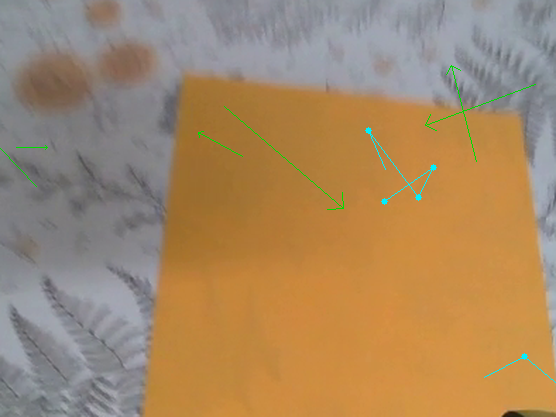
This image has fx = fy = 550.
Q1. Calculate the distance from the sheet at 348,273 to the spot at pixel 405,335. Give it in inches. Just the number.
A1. 1.6

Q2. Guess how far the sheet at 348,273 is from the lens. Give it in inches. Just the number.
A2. 10.9

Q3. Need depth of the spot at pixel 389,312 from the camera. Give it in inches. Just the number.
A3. 10.8

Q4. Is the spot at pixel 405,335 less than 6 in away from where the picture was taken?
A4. no

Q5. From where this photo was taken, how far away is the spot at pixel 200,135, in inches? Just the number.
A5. 11.6

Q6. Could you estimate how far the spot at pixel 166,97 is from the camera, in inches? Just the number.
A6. 11.8

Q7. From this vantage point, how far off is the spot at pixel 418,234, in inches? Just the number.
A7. 11.6

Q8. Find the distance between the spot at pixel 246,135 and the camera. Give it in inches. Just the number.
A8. 11.8

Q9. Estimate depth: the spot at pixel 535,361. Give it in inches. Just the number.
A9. 10.9

